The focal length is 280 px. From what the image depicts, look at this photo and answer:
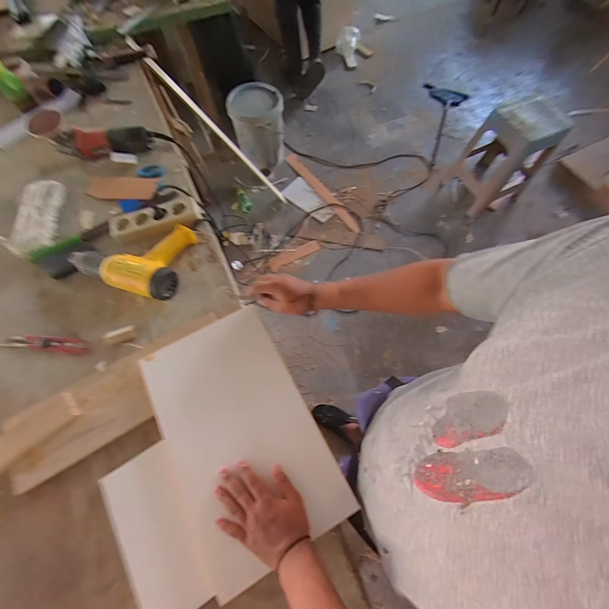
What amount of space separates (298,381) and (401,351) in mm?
543

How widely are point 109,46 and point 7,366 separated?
1122mm

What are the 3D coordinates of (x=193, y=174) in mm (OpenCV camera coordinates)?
(-622, -728, 1562)

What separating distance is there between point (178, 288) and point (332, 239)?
3.792 ft

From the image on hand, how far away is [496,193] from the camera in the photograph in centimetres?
166.5

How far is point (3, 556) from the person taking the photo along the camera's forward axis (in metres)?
0.449

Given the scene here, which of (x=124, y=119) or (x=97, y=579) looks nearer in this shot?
(x=97, y=579)

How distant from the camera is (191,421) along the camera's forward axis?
0.526 metres

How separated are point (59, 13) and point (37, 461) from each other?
1501 millimetres

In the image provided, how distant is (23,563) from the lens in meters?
0.447

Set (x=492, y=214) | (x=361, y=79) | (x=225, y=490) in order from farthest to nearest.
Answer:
(x=361, y=79) → (x=492, y=214) → (x=225, y=490)

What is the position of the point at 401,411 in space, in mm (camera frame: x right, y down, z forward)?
(134, 148, 385)

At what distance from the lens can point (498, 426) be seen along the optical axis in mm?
219

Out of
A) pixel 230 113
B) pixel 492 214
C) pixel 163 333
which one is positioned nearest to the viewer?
pixel 163 333

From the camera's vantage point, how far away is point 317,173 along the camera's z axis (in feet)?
5.950

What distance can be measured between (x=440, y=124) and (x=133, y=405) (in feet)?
8.098

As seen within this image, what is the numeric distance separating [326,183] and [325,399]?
130.6 cm

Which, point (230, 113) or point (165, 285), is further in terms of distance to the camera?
point (230, 113)

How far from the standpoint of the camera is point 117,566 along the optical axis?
460mm

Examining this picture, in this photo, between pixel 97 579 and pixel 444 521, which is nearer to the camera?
pixel 444 521

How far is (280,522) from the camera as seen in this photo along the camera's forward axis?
40.6cm

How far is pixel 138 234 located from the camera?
0.656 metres

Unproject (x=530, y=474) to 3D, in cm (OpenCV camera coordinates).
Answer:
(14.8, 11.1, 18.3)
